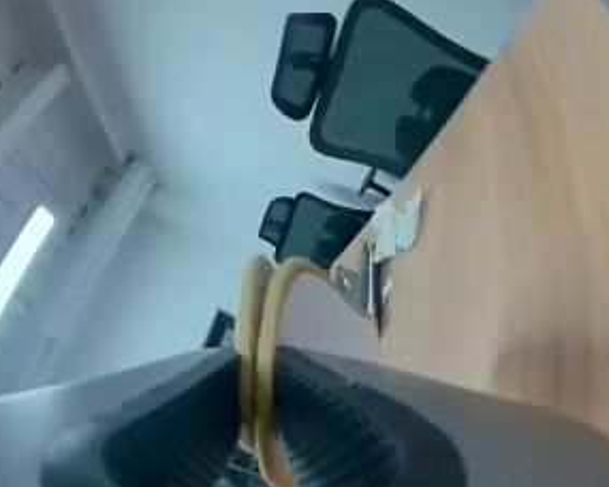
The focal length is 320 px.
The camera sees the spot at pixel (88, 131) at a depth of 225 cm.
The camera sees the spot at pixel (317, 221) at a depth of 207 cm.
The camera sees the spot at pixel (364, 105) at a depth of 95 cm.
